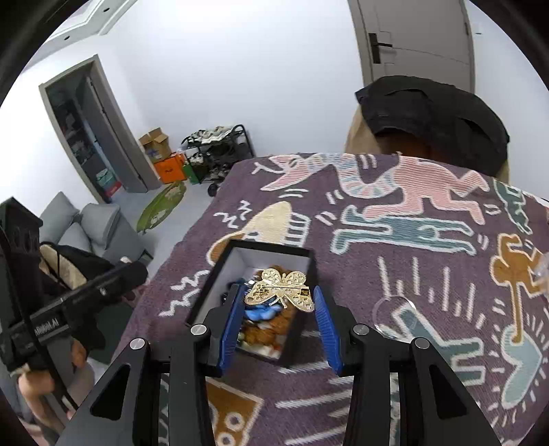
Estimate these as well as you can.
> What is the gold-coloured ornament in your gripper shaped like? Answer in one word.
Butterfly
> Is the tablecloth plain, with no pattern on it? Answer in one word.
No
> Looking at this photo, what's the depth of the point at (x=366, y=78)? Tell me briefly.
1059 mm or so.
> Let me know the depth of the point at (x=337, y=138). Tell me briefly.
Somewhere near 1526 mm.
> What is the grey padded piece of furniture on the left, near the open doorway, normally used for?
Sitting on
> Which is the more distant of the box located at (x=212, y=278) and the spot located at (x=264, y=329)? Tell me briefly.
The box lies farther out.
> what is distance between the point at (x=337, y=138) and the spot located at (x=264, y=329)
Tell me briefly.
~1669 mm
